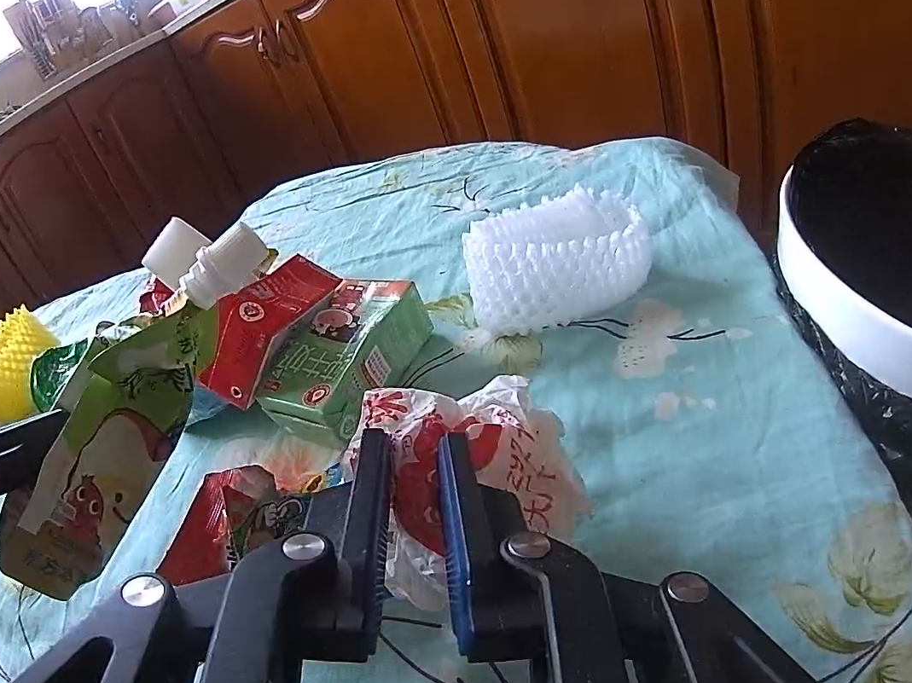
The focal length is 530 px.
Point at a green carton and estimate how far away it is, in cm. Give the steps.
Position in the image: (370, 329)
Opposite edges: (287, 430), (408, 281)
Span in the image = sqrt((408 - 287)**2 + (430 - 281)**2) = 192 px
Physical span ~ 9.2 cm
Depth = focal length * physical span / span in the image = 530 * 9.2 / 192 = 25.4 cm
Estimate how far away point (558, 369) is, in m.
0.223
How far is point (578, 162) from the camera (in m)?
0.373
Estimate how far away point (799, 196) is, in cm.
20.5
